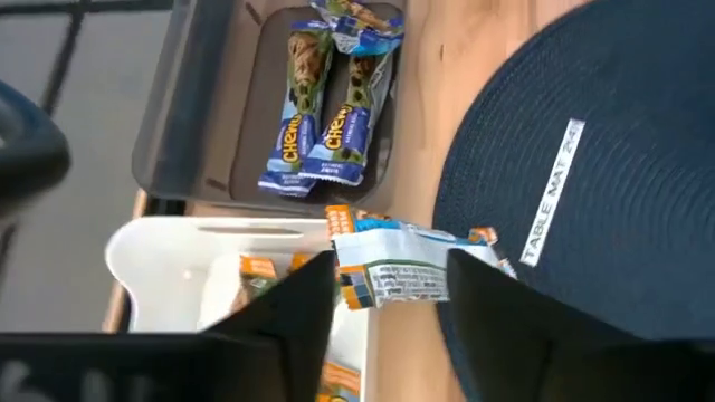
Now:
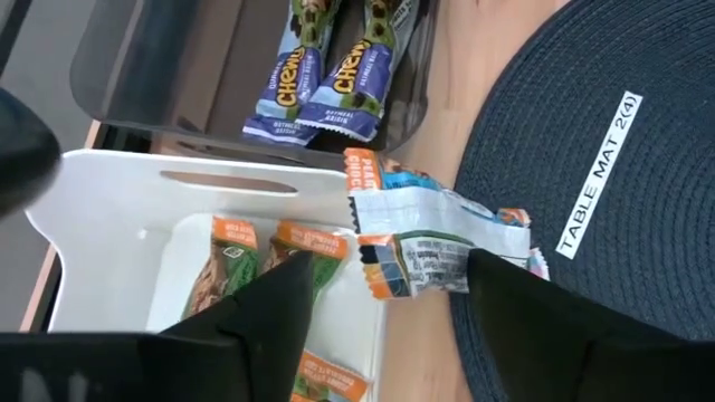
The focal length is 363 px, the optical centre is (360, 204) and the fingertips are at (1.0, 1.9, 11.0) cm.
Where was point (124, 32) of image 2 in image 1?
[162, 115]
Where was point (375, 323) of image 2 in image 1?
[363, 327]
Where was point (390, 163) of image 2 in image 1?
[360, 213]
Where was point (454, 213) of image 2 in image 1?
[412, 244]
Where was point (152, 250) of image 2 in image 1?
[195, 286]
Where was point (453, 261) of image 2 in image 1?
[409, 280]
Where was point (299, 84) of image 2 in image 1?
[299, 143]
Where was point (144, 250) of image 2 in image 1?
[189, 286]
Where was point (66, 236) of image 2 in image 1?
[134, 280]
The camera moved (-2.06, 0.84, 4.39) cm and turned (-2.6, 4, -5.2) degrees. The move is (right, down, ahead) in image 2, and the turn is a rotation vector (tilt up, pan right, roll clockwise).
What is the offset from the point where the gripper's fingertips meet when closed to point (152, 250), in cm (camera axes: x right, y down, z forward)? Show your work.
Same point in image 1: (195, 286)
Lens distortion: small
With the camera's turn undone = (195, 286) rotated by (2.6, -4, 5.2) degrees = (159, 255)
Disparity in x = 159 - 152 = 7 px, too small to triangulate
Depth by eye ≈ 18.1 cm
Right of the camera = (x - centre x) × depth / focal length = (152 - 360) × 18.1 / 363 = -10.4 cm
Down from the camera = (y - centre y) × depth / focal length = (250 - 204) × 18.1 / 363 = 2.3 cm
Offset = (right, down, depth) - fingertips = (-10.4, 2.3, 18.1) - (1.0, 1.9, 11.0) = (-11.4, 0.4, 7.1) cm
Between the fingers? no
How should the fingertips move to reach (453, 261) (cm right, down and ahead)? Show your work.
Same point in image 1: (409, 280)
Lens distortion: small
With the camera's turn undone = (409, 280) rotated by (2.6, -4, 5.2) degrees = (377, 265)
Disparity in x = 377 - 453 = -76 px
Pixels from centre = 377 - 360 = 17 px
Depth = (focal length × move right - pixels from centre × move ahead) / disparity = (363 × (-2.06) - 17 × 4.39) / (-76) = (-747.78 - 74.63) / (-76) = -822.41 / (-76) = 10.8 cm
Right of the camera = (x - centre x) × depth / focal length = (453 - 360) × 10.8 / 363 = 2.8 cm
Down from the camera = (y - centre y) × depth / focal length = (261 - 204) × 10.8 / 363 = 1.7 cm
Offset = (right, down, depth) - fingertips = (2.8, 1.7, 10.8) - (1.0, 1.9, 11.0) = (1.8, -0.2, -0.2) cm
Between the fingers? yes
